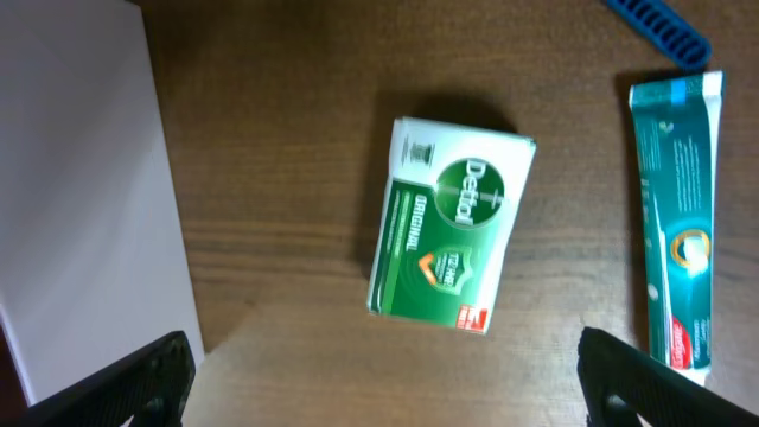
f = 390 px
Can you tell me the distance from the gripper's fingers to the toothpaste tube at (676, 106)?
about 15.6 cm

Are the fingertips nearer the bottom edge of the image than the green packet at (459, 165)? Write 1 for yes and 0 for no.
1

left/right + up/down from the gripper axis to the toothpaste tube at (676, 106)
right 12.1 cm, then up 4.6 cm

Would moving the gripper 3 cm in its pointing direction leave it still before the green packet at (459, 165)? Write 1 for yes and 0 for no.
1

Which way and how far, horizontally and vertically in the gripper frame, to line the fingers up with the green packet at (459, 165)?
right 3.3 cm, then up 2.4 cm

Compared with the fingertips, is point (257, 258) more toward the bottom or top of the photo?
top

